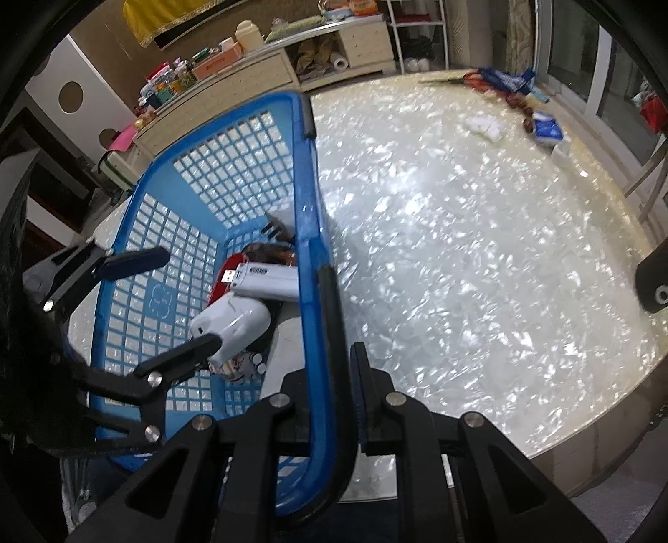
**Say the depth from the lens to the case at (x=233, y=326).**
approx. 18.4cm

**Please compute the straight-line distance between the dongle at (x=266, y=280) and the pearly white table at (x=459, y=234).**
approx. 18.1cm

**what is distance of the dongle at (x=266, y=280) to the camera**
approx. 20.2cm

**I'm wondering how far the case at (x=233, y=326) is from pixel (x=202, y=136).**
approx. 17.5cm

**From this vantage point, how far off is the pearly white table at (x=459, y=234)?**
approx. 22.3cm

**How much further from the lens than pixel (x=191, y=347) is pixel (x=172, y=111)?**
approx. 96.7cm

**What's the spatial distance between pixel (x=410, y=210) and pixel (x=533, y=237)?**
approx. 13.5cm

